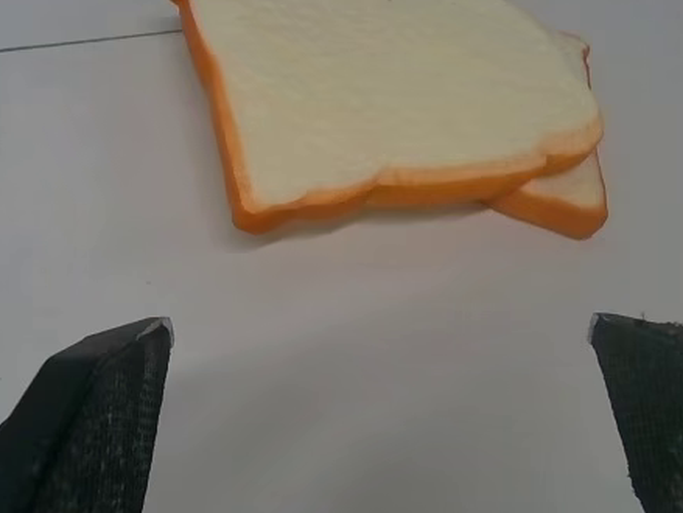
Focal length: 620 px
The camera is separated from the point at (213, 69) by 204mm.
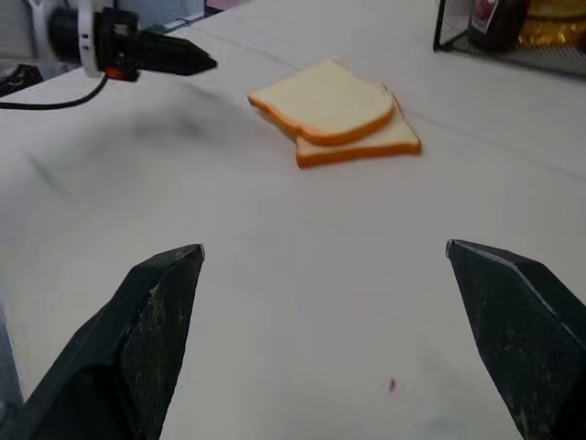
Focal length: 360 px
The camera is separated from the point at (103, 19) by 325mm.
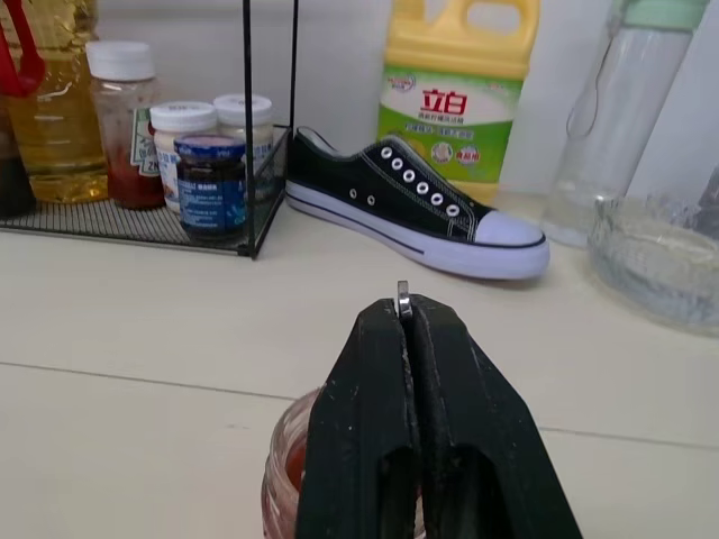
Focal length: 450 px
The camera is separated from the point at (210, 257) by 369mm.
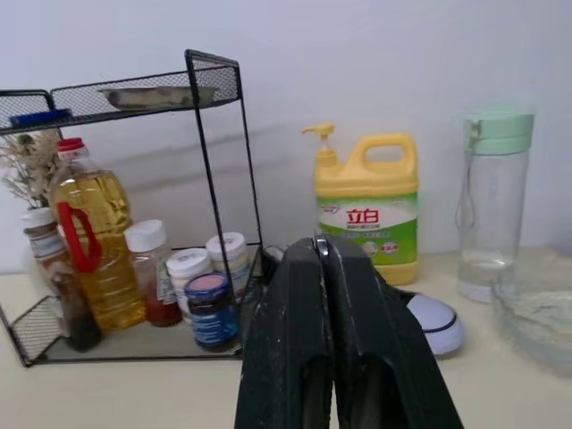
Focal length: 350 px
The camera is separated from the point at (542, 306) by 413mm.
